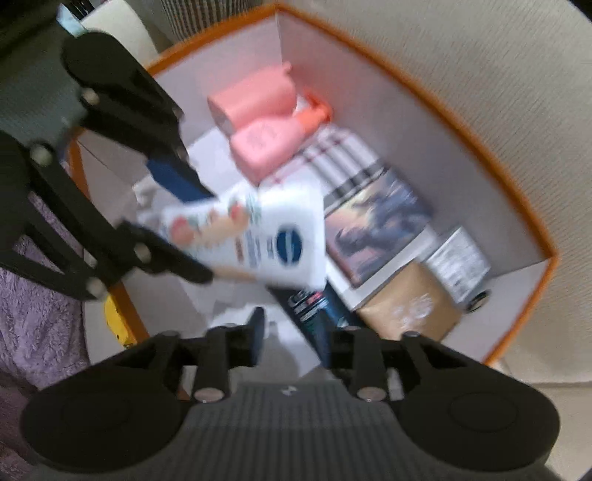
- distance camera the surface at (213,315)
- 0.233 meters
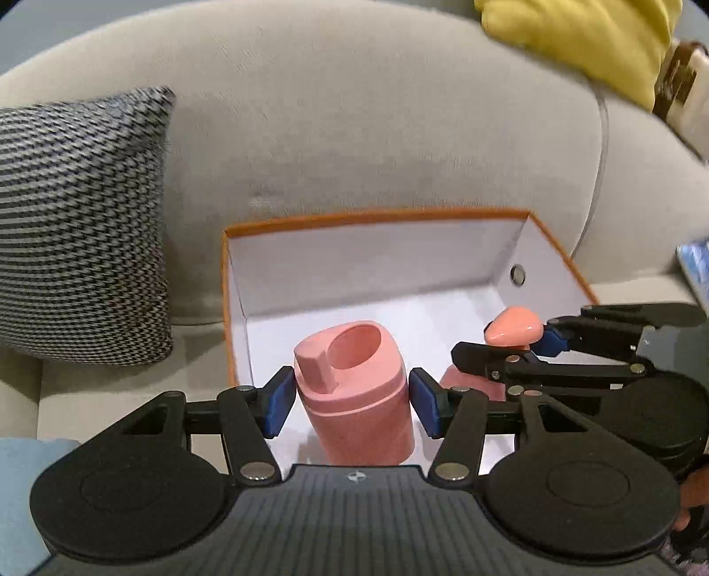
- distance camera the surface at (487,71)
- 0.268 meters
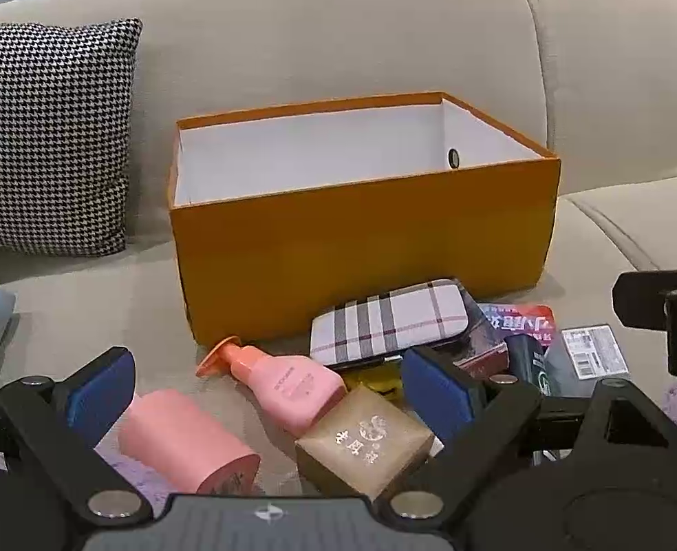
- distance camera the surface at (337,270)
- 0.379 meters
